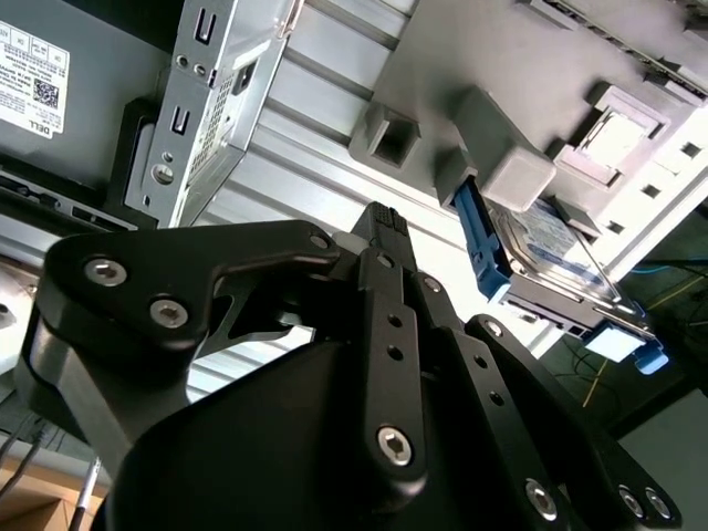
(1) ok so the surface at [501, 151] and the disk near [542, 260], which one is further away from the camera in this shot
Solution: disk near [542, 260]
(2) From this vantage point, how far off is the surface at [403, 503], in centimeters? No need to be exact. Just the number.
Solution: 6
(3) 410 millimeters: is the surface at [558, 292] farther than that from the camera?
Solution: No.
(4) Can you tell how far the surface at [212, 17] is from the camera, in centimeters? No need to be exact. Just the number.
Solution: 15
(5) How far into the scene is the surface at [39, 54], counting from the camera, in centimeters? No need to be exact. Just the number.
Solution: 18
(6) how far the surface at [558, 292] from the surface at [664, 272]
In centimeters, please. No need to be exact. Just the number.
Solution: 140
